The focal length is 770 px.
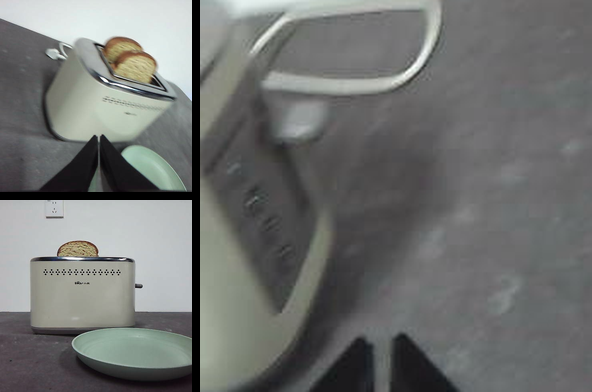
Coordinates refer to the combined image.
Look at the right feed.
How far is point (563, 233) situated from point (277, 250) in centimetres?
17.0

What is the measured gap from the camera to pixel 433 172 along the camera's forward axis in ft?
1.757

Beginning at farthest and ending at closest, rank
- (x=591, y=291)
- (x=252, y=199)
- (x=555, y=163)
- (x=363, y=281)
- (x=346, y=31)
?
(x=346, y=31), (x=555, y=163), (x=363, y=281), (x=591, y=291), (x=252, y=199)

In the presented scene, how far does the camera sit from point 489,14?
691 millimetres

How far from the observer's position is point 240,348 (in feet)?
1.267

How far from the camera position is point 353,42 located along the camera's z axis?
722mm

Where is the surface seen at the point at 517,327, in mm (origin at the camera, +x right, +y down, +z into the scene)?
(64, 70, 413)

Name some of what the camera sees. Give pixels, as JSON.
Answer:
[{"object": "power cord", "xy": [351, 86]}]

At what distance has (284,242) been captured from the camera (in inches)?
16.08

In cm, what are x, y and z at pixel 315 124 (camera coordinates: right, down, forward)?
(-4.0, -3.6, 38.4)

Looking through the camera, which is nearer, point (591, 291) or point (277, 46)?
point (591, 291)

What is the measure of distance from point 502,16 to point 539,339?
1.206 feet

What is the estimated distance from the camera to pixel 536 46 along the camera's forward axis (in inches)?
24.75

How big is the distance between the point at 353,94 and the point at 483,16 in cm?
14.7

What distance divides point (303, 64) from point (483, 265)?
33.6cm

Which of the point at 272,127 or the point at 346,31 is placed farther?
the point at 346,31

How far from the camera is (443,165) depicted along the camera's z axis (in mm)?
539

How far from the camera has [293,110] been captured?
1.292ft
